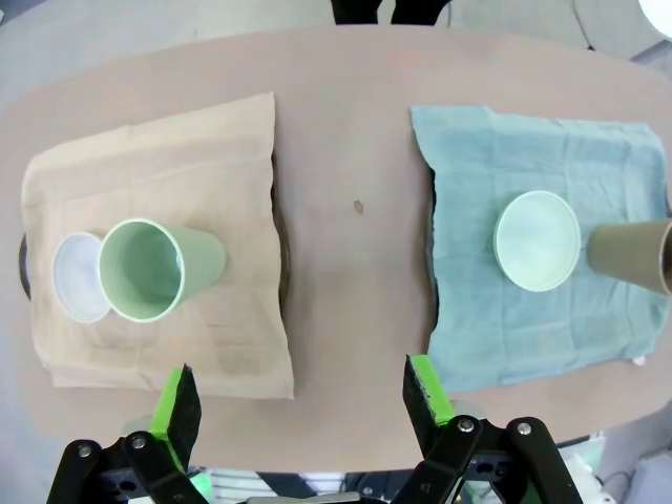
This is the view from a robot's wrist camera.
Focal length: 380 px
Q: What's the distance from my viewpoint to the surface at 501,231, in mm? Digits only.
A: 392
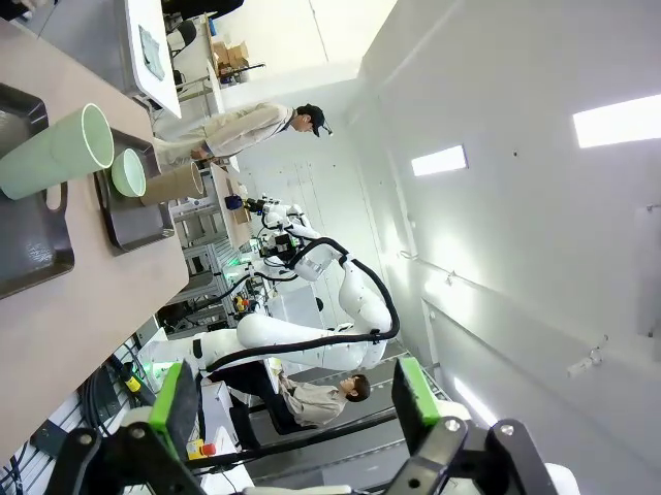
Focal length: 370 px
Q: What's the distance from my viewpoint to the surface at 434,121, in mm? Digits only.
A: 2970
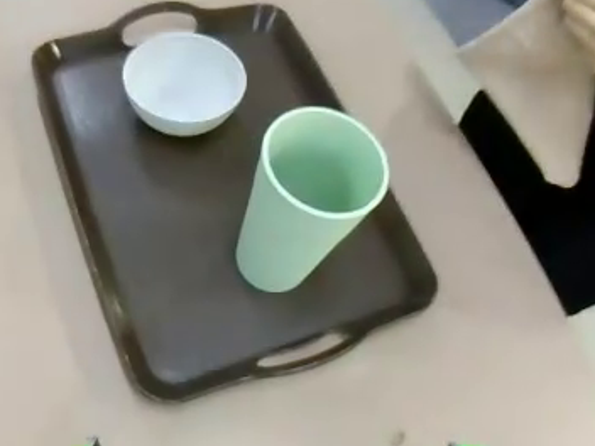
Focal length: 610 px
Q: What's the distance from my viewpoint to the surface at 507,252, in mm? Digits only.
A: 625
